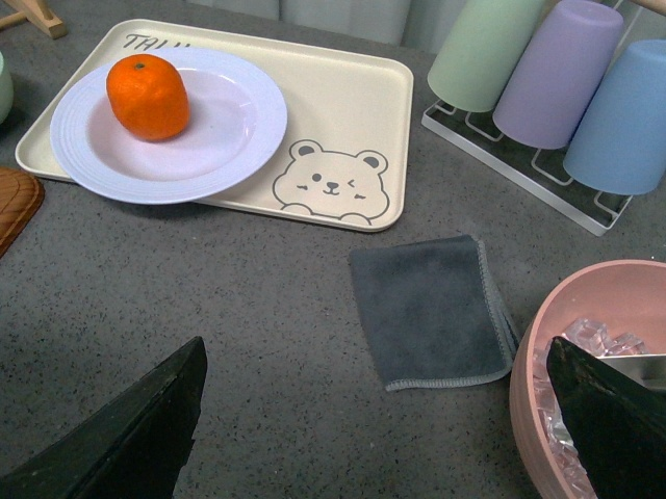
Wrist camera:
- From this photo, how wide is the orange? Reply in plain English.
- Measured across, the orange comes to 7 centimetres.
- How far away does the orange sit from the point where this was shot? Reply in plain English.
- Looking through the camera, the orange is about 37 centimetres away.
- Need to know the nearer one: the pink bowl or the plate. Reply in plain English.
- For the pink bowl versus the plate, closer to the camera is the pink bowl.
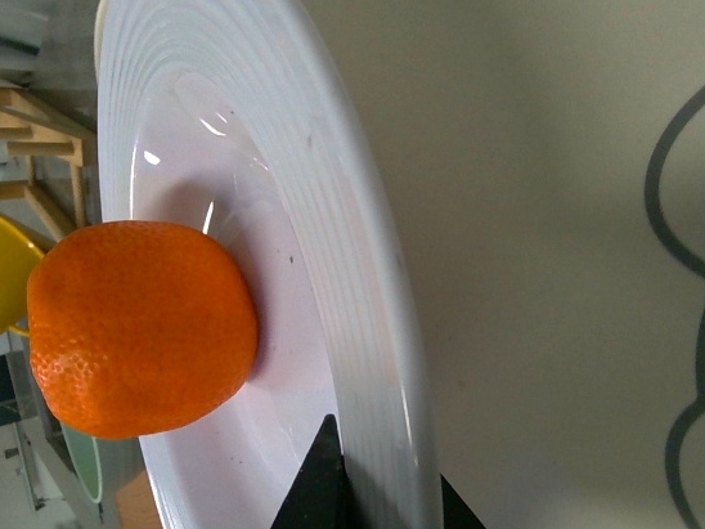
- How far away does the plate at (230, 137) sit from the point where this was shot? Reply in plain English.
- Looking through the camera, the plate at (230, 137) is about 14 centimetres away.
